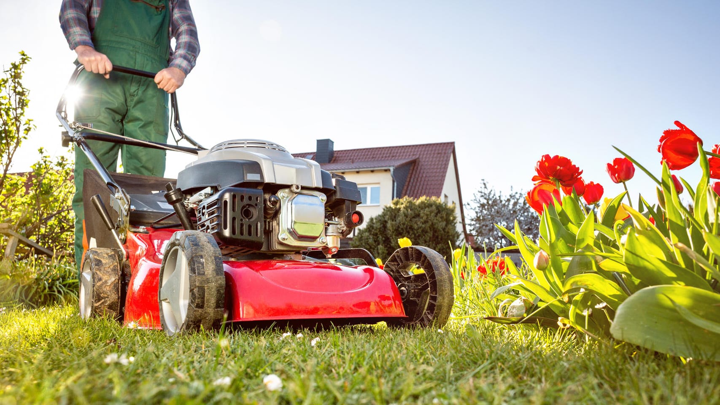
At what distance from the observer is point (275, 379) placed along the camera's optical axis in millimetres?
1144

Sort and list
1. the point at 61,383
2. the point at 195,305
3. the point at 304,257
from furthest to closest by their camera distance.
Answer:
the point at 304,257 > the point at 195,305 > the point at 61,383

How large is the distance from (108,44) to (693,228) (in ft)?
11.4

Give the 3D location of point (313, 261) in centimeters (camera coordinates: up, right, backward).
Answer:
(-27, -21, -246)

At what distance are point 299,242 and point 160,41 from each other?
2286 millimetres

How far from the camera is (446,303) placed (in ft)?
7.79

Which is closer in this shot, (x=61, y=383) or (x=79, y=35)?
(x=61, y=383)

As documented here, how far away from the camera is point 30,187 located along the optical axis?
6527mm

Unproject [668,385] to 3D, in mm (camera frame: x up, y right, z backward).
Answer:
(-390, 656, -1161)

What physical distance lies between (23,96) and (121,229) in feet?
13.8

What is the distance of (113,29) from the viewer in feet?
11.7

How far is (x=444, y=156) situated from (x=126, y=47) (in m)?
18.2

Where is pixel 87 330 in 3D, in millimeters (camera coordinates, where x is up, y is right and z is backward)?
(-492, -1043, -2090)

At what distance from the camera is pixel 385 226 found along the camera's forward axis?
13805 millimetres

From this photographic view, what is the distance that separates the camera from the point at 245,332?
203 centimetres

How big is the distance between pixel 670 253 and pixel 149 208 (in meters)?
2.44

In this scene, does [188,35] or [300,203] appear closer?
[300,203]

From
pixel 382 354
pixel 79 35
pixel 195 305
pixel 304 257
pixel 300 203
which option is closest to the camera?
pixel 382 354

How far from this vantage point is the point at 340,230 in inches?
99.3

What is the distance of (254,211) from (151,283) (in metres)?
0.61

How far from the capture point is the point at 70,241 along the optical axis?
6.74 m

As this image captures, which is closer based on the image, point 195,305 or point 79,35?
point 195,305

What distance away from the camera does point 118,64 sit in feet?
11.7
